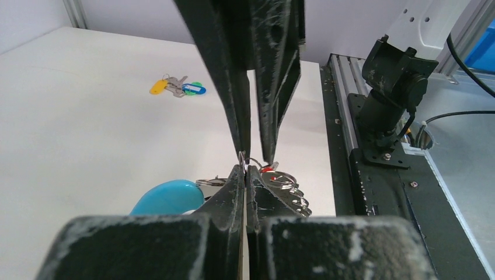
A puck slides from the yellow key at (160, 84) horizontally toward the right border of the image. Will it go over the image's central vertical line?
yes
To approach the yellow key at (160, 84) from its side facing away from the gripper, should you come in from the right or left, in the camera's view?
left
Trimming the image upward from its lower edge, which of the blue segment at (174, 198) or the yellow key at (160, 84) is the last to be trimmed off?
the yellow key
